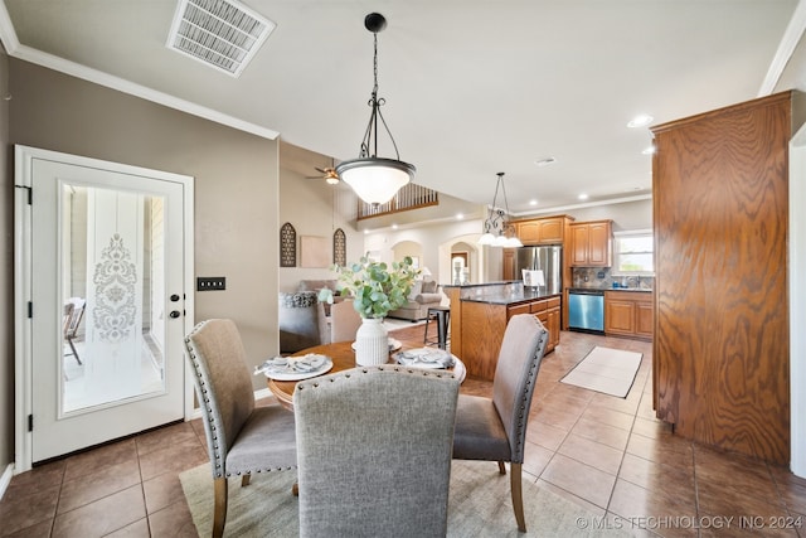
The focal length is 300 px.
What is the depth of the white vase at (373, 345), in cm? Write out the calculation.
Edge pixels: (370, 318), (370, 366)
Real size ≈ 26.5 cm
Size in the image = 366 − 318 = 48 px
Distance from the camera = focal length × real size ÷ size in the image = 300 × 26.5 ÷ 48 = 165.6 cm
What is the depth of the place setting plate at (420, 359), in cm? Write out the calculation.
Edge pixels: (393, 357), (453, 360)
Real size ≈ 32.7 cm
Size in the image = √((453 − 393)² + (360 − 357)²) = 60 px
Distance from the camera = focal length × real size ÷ size in the image = 300 × 32.7 ÷ 60 = 163.5 cm
